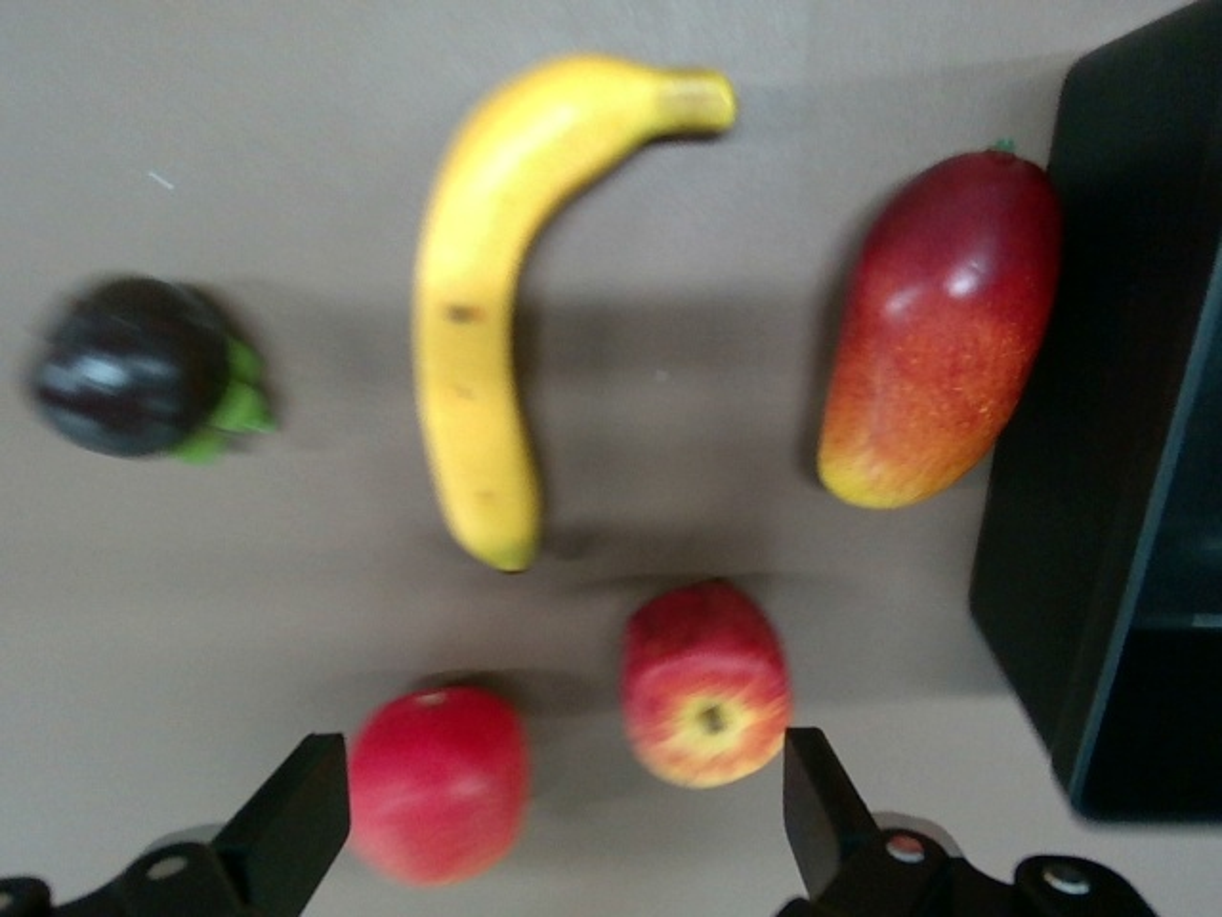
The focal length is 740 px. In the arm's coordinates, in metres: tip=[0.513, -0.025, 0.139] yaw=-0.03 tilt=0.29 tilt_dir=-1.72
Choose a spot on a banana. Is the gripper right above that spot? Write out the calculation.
Banana: pixel (569, 119)
Going straight down, the gripper lands at: (602, 487)
Error right in the picture ≈ -0.005 m
Error up in the picture ≈ 0.134 m
Picture right, in the arm's axes = (cos(yaw), sin(yaw)) = (cos(-0.03), sin(-0.03)) = (1.000, -0.030)
Picture up, in the arm's axes = (-sin(yaw), cos(yaw)) = (0.030, 1.000)
Move = error right × picture right + error up × picture up = -0.005 × (1.000, -0.030) + 0.134 × (0.030, 1.000) = (-0.001, 0.134) m
Target = tip + move = (0.513, -0.025) + (-0.001, 0.134) = (0.512, 0.109) m
Distance to move = √((-0.001)² + 0.134²) = 0.134 m
Lined up (within 0.02 m)? 0.134 ≥ 0.02, so no
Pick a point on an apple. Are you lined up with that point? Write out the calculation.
Apple: pixel (707, 698)
Going straight down, the gripper lands at: (602, 487)
Error right in the picture ≈ 0.039 m
Error up in the picture ≈ -0.057 m
Picture right, in the arm's axes = (cos(yaw), sin(yaw)) = (cos(-0.03), sin(-0.03)) = (1.000, -0.030)
Picture up, in the arm's axes = (-sin(yaw), cos(yaw)) = (0.030, 1.000)
Move = error right × picture right + error up × picture up = 0.039 × (1.000, -0.030) + (-0.057) × (0.030, 1.000) = (0.037, -0.058) m
Target = tip + move = (0.513, -0.025) + (0.037, -0.058) = (0.550, -0.083) m
Distance to move = √(0.037² + (-0.058)²) = 0.069 m
Lined up (within 0.02 m)? 0.069 ≥ 0.02, so no
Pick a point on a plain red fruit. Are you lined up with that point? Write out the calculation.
Plain red fruit: pixel (957, 272)
Going straight down, the gripper lands at: (602, 487)
Error right in the picture ≈ 0.108 m
Error up in the picture ≈ 0.090 m
Picture right, in the arm's axes = (cos(yaw), sin(yaw)) = (cos(-0.03), sin(-0.03)) = (1.000, -0.030)
Picture up, in the arm's axes = (-sin(yaw), cos(yaw)) = (0.030, 1.000)
Move = error right × picture right + error up × picture up = 0.108 × (1.000, -0.030) + 0.090 × (0.030, 1.000) = (0.111, 0.087) m
Target = tip + move = (0.513, -0.025) + (0.111, 0.087) = (0.624, 0.062) m
Distance to move = √(0.111² + 0.087²) = 0.141 m
Lined up (within 0.02 m)? 0.141 ≥ 0.02, so no
